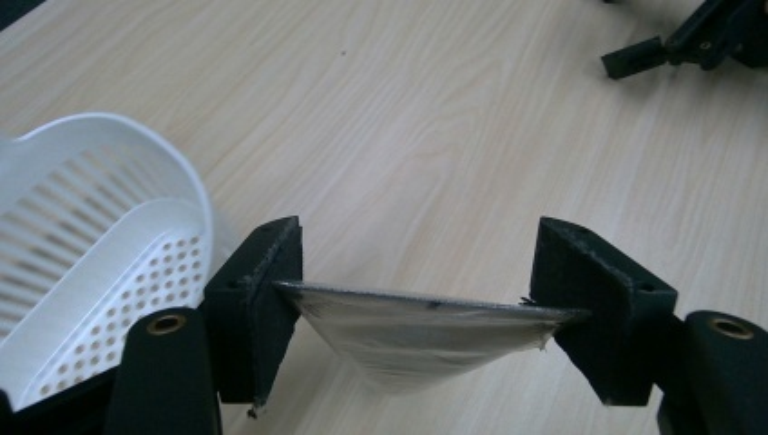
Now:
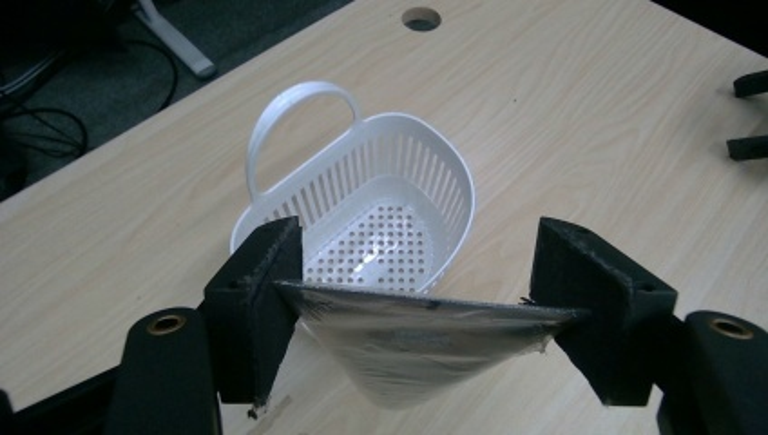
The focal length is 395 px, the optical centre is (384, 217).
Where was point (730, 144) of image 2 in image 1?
[606, 60]
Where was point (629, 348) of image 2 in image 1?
on the gripper
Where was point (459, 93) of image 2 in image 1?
[268, 57]
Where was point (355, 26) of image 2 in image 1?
out of view
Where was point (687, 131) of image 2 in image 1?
[557, 52]
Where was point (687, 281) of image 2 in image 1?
hidden
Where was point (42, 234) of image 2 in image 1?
out of view
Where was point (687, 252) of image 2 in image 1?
[578, 208]
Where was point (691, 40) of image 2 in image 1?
out of view
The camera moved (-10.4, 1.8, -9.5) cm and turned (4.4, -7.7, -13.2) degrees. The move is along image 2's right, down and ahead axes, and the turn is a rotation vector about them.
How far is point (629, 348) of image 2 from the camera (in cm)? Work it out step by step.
In image 1: it moves with the camera, so can't triangulate
Depth ≈ 6.9 cm
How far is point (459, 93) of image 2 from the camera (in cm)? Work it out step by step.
In image 1: (268, 57)
Lens distortion: small
With the camera's turn undone = (268, 57) rotated by (-4.4, 7.7, 13.2) degrees = (360, 79)
Disparity in x = 360 − 459 = -99 px
Pixels from centre = 360 − 384 = -24 px
Depth = (focal length × move right − pixels from centre × move ahead) ÷ disparity = (395 × (-10.4) − (-24) × (-9.5)) ÷ (-99) = (-4108 − 228) ÷ (-99) = -4336 ÷ (-99) = 43.8 cm
